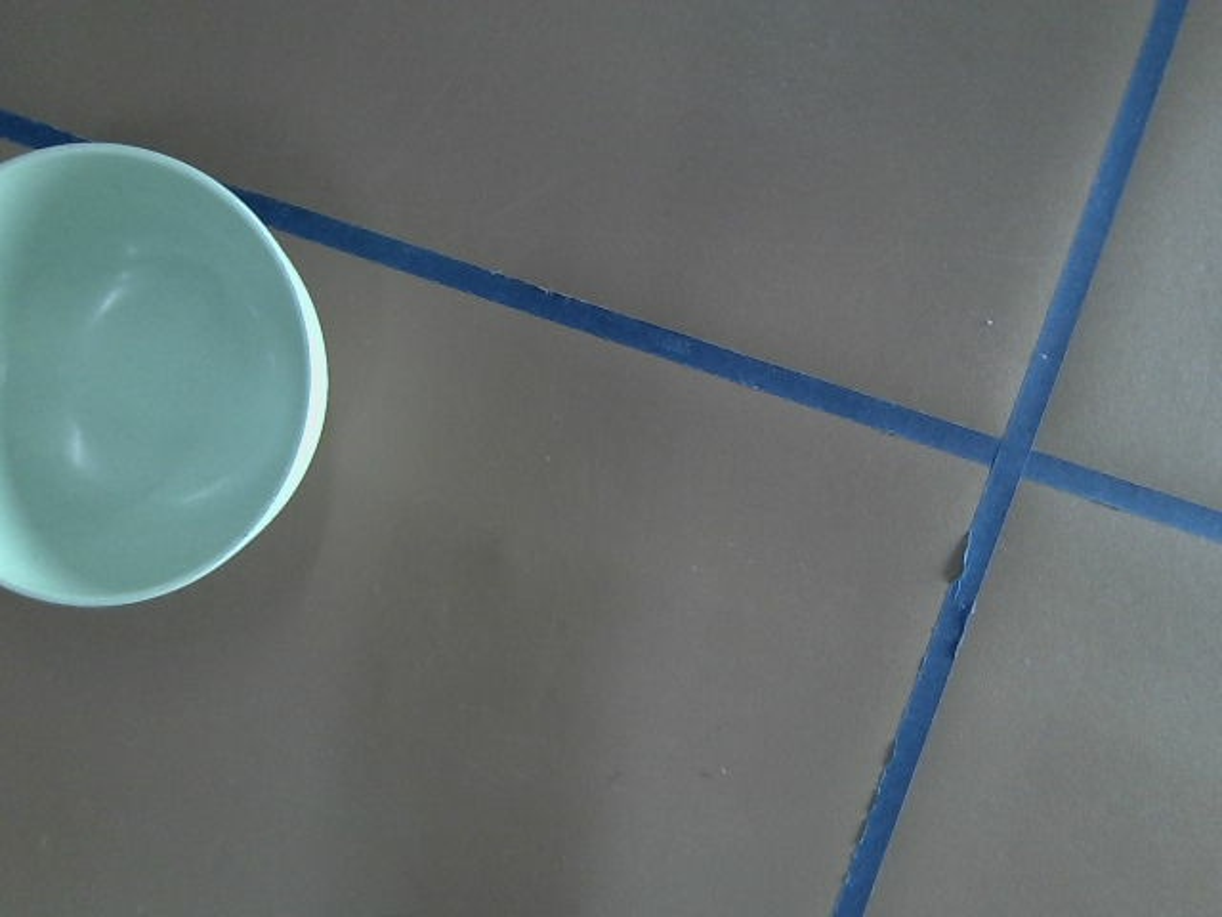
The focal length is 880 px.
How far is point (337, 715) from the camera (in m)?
0.313
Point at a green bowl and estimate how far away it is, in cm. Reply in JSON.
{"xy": [163, 358], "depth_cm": 29.8}
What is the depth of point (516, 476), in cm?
30.7
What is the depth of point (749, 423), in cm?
30.3
